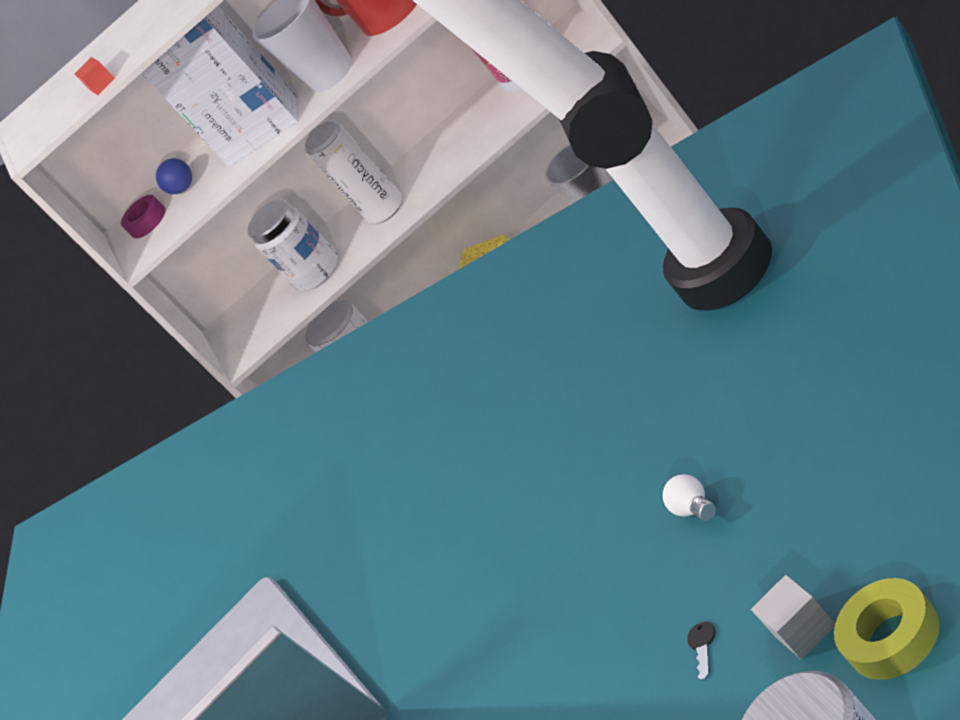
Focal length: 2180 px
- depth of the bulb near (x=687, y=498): 1.51 m.
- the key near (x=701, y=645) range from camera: 1.44 m.
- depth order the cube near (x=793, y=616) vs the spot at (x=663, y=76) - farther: The spot at (x=663, y=76).
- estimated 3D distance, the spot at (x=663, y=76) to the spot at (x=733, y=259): 1.63 m.
